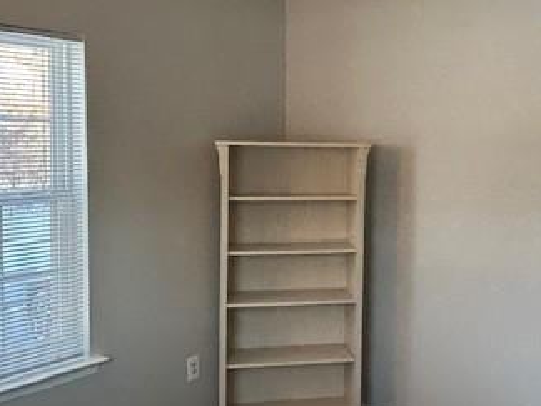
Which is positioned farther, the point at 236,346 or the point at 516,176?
the point at 236,346

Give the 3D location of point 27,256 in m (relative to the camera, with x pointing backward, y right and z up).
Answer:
(-2.96, -0.97, -0.21)

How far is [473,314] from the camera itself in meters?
3.33

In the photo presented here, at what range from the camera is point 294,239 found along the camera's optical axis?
3761 millimetres

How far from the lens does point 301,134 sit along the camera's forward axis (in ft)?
12.9

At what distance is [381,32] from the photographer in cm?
356

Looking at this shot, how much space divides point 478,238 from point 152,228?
1584 millimetres

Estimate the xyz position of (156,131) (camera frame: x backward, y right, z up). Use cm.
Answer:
(-334, -53, 34)

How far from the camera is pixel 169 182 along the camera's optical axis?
343cm

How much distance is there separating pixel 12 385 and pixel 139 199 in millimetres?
928

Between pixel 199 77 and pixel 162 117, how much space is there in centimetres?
31

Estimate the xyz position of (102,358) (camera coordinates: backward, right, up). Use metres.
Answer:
(-3.22, -0.73, -0.69)

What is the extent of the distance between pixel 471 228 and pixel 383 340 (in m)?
0.84

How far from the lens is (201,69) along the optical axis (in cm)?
352

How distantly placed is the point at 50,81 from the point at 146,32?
0.52 m

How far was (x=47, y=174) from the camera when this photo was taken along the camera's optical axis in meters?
3.01

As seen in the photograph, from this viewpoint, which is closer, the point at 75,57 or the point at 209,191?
the point at 75,57

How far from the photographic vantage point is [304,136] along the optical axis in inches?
155

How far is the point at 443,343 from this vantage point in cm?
346

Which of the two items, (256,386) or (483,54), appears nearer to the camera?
(483,54)

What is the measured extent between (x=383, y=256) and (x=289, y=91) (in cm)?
111
